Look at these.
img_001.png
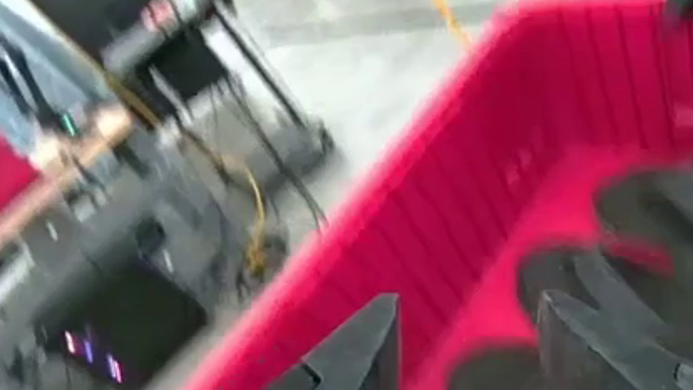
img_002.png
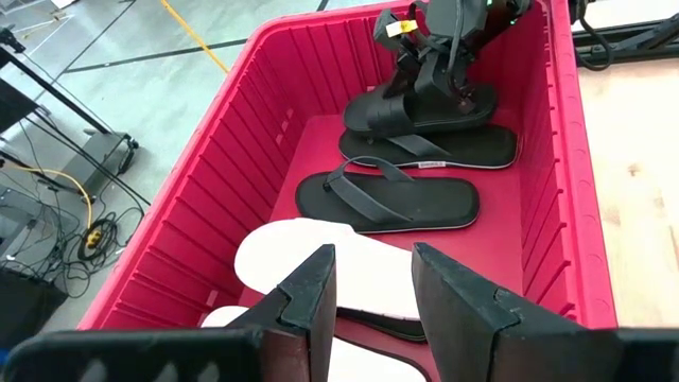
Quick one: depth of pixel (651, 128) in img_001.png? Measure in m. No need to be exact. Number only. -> 0.6
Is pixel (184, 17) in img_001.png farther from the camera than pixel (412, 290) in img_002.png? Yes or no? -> Yes
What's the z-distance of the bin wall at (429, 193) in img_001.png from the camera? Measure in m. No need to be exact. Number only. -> 0.5
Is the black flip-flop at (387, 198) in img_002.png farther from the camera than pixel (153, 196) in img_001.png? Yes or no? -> No
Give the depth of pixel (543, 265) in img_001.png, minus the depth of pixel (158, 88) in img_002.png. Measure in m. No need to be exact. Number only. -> -2.4
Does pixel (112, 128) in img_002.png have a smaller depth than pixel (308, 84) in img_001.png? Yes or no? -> Yes
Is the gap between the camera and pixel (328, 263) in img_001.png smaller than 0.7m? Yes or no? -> Yes
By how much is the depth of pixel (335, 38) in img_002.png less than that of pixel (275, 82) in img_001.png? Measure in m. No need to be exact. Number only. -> 2.5
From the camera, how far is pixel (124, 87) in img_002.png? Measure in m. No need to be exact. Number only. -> 3.2
